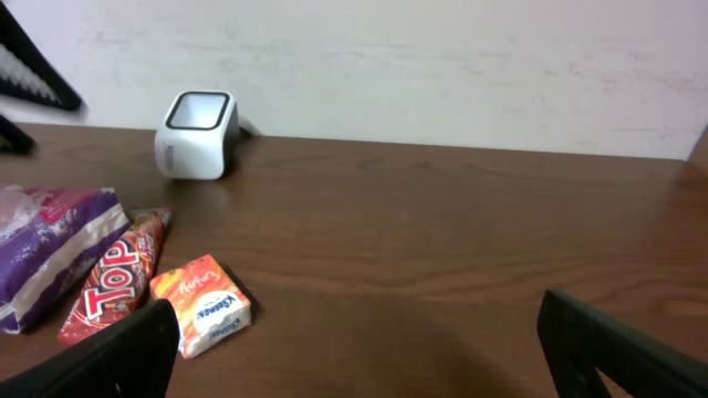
Q1. Depth order question: does point column 184, row 59 come after point column 246, row 190 going away from the camera?
A1. Yes

Q2. I need the actual distance from point column 246, row 190 to point column 185, row 212, not the on-screen one. I need it in cm.
A2. I get 7.8cm.

Q3. What's the spatial distance between point column 80, row 67 and point column 637, row 107? I need it in cm.
A3. It comes to 89.5cm.

Q4. How much distance separates the camera from point column 446, row 342? I need it in cm.
A4. Somewhere near 27.9cm.

Q5. Of point column 185, row 212 and point column 637, row 107, which one is farther from the camera?
A5. Looks like point column 637, row 107.

Q6. How far from the camera would you say point column 138, row 18 is? I need it in cm.
A6. Somewhere near 52.7cm.

Q7. Determine whether point column 80, row 67 is located at a distance greater than 80cm from the camera.
A7. No

